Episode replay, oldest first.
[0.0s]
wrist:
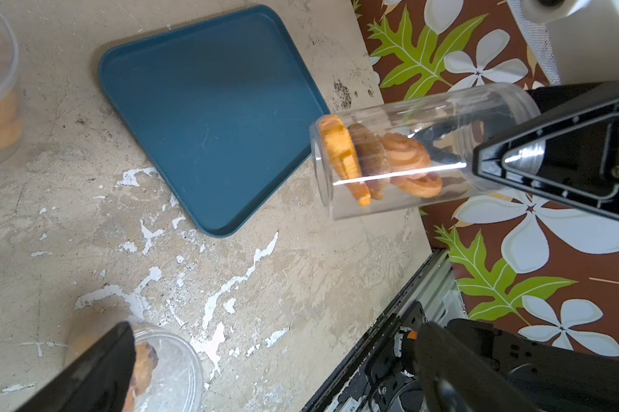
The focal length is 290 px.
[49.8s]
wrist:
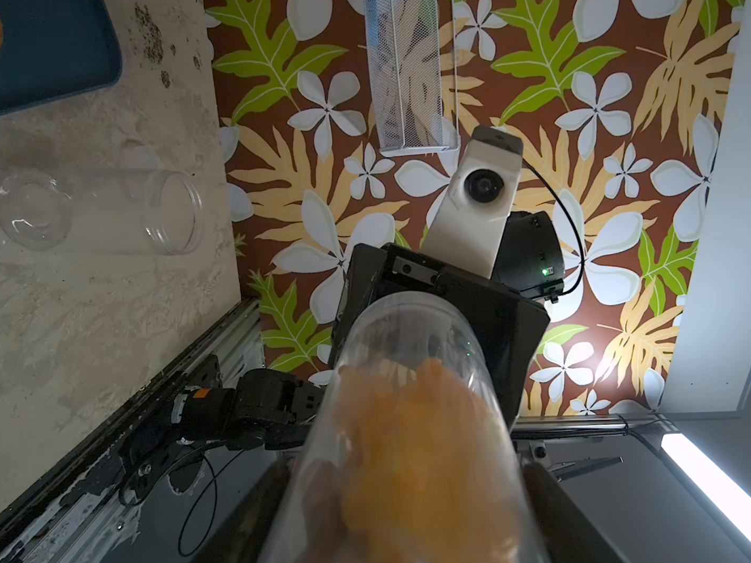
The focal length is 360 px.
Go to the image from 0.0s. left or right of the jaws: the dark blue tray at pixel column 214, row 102 left
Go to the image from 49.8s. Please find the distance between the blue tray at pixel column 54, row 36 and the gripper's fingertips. approximately 43.8cm
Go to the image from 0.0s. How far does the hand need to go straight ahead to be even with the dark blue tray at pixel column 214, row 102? approximately 30.2cm
